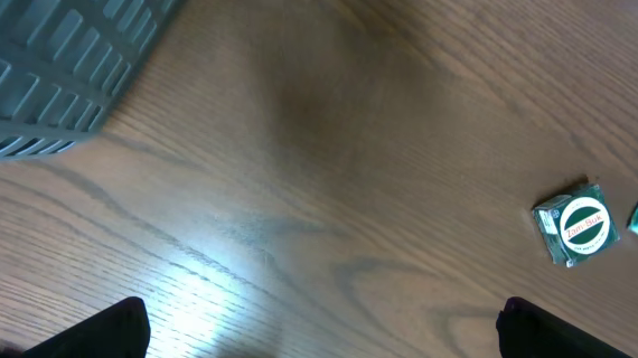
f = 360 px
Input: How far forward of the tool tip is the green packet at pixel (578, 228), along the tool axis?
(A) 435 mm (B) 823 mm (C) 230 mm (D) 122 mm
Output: (C)
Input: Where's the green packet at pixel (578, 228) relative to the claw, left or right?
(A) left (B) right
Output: (B)
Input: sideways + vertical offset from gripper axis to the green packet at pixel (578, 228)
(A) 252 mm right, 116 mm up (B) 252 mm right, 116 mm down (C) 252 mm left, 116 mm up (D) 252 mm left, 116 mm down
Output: (B)
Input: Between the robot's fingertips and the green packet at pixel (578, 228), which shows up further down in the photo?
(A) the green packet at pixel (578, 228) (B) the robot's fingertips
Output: (B)
